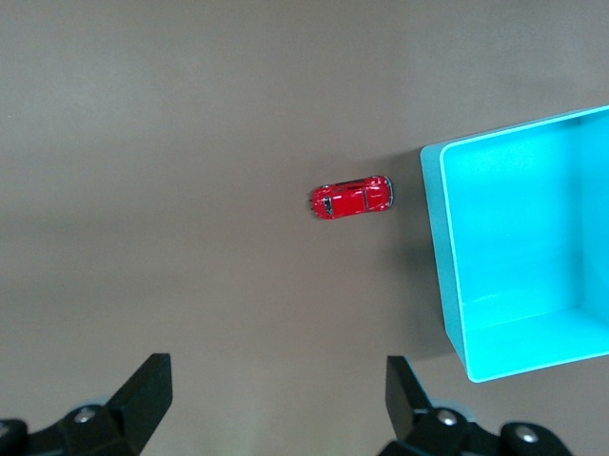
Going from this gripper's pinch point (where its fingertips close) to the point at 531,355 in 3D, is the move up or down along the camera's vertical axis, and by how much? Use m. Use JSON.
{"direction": "down", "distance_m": 0.115}

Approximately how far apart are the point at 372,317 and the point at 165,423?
393 millimetres

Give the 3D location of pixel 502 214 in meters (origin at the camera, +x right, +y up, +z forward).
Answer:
(0.285, 0.022, 0.531)

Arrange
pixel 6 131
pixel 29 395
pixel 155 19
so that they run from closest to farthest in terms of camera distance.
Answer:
pixel 155 19 < pixel 6 131 < pixel 29 395

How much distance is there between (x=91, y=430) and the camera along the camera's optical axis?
99 millimetres

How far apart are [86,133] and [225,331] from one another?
342 mm

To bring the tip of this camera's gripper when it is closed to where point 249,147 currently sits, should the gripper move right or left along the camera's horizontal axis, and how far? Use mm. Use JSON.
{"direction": "left", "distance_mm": 66}

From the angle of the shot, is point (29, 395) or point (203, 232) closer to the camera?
point (203, 232)

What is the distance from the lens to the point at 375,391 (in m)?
0.61

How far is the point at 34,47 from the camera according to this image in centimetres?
45.4

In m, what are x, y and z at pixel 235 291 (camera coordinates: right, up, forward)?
(-0.107, -0.093, 0.552)

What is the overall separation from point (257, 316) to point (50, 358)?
336 mm

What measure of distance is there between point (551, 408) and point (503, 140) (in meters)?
0.48

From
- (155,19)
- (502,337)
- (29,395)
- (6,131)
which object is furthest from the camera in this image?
(29,395)

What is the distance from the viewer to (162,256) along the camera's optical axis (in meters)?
0.53

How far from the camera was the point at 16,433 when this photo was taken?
3.82 inches

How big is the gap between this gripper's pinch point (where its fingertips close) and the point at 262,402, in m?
0.51

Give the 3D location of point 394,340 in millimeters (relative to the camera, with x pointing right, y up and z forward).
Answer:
(139, -177, 584)

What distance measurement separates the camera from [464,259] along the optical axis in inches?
21.61

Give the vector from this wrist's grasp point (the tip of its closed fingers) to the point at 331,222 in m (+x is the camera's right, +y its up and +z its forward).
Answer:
(0.046, 0.069, 0.364)

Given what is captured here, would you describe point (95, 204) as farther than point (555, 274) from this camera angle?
No

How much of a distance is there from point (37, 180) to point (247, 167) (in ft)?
0.95

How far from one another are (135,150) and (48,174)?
0.13 meters

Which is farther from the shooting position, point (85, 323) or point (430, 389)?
point (430, 389)

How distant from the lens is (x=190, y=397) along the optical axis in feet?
1.98

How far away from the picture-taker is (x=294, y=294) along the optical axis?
1.826 ft

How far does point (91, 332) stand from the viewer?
0.56 metres
